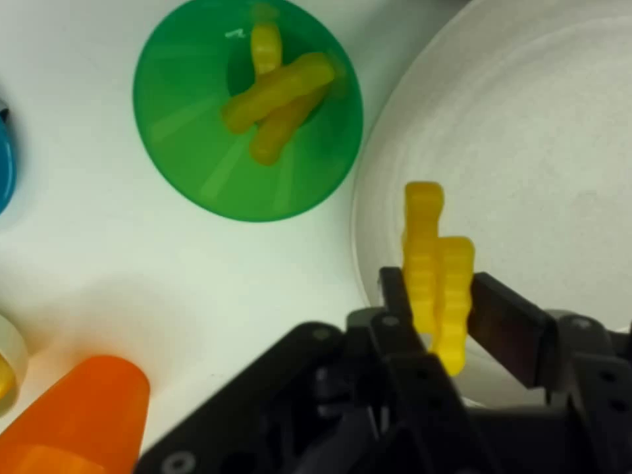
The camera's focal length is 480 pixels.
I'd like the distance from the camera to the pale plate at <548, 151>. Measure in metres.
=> It's about 0.235 m away.
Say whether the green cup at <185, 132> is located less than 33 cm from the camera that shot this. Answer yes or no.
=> yes
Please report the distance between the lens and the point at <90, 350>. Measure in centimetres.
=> That's 31.9 cm.
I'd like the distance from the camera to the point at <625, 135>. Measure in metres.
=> That's 0.229 m.
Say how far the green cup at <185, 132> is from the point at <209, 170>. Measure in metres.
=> I get 0.016 m.
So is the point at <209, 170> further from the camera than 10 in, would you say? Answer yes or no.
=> no
